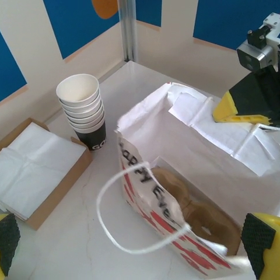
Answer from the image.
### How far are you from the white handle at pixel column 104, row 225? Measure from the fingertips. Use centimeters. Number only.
41.7

